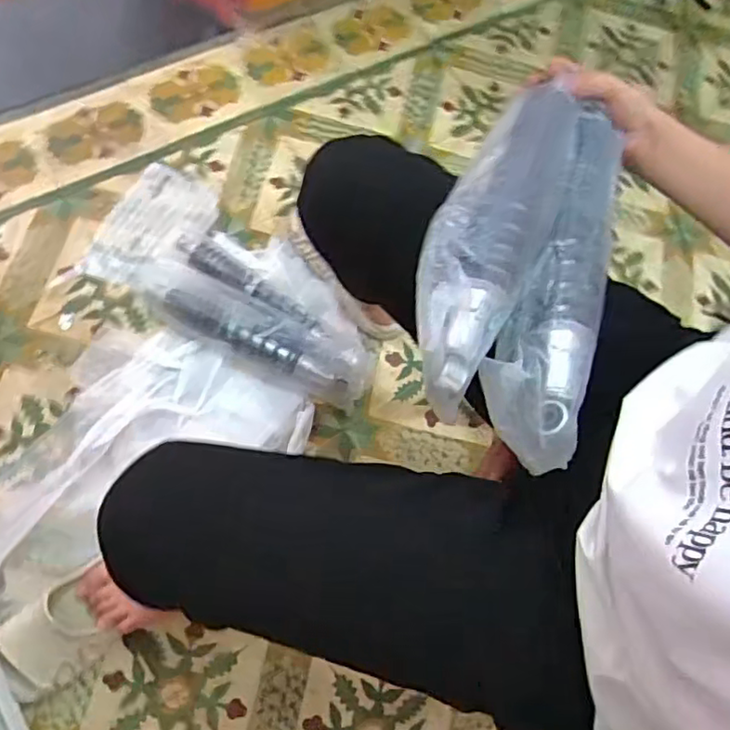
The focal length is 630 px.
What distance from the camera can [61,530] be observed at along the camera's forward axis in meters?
0.897

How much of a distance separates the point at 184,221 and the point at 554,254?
0.716 metres

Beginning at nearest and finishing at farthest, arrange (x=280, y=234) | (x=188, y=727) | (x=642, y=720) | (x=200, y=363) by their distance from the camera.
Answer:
(x=642, y=720)
(x=188, y=727)
(x=200, y=363)
(x=280, y=234)

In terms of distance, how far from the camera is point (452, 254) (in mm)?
455

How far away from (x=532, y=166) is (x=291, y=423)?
23.34 inches

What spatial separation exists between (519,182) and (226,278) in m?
0.605

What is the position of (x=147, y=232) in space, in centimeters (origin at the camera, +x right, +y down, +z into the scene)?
(-36.9, -22.4, 106.5)

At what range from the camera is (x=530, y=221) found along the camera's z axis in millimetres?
514

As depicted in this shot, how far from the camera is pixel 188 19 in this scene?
127.6cm

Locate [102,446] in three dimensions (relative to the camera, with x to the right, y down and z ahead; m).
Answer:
(-0.380, 0.118, 0.910)

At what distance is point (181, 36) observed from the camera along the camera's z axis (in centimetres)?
129.0

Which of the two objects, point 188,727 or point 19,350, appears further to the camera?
point 19,350

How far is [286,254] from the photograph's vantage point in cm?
107.3

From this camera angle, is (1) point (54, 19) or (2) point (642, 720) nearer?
(2) point (642, 720)

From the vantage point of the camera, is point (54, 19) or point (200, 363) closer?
point (200, 363)

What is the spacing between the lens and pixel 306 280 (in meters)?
1.067

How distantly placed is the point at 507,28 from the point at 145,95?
29.95 inches

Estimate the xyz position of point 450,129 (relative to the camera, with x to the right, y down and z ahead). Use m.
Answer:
(0.166, -0.454, 1.212)

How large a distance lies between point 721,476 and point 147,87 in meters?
1.141

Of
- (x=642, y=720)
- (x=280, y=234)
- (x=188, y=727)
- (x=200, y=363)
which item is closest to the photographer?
(x=642, y=720)

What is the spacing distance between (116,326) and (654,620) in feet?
2.892

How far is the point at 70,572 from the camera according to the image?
2.827 feet

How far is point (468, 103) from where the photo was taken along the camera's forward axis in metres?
1.241
